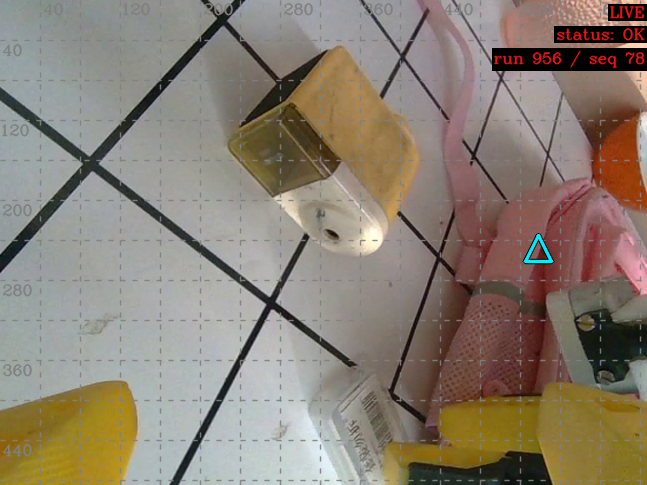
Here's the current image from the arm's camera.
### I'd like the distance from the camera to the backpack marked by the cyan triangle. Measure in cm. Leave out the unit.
28.3

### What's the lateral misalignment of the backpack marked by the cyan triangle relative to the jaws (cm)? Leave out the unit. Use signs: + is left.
-12.8

